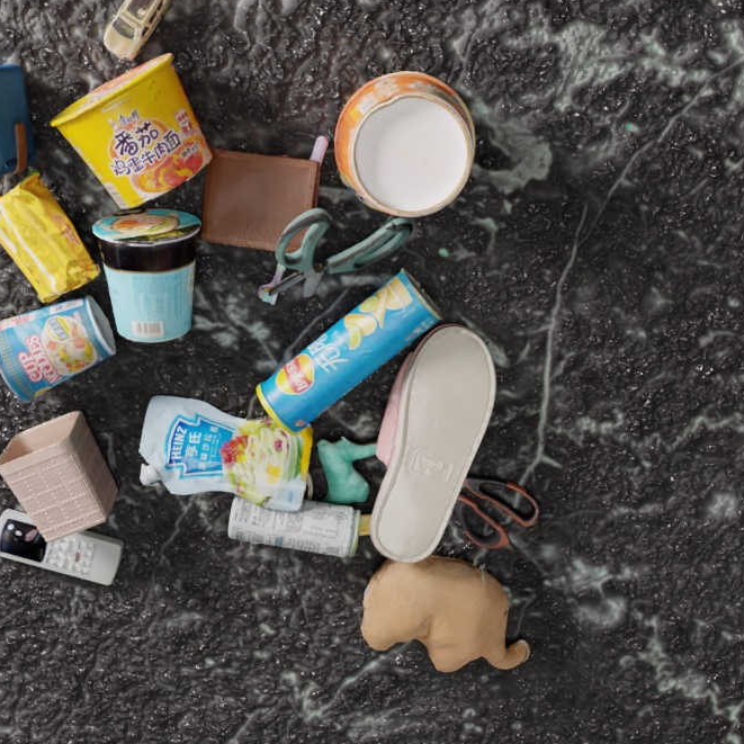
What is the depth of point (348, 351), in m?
1.091
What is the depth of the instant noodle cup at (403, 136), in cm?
104.4
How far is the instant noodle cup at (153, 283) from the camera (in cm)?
109.2
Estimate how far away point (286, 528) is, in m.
1.149
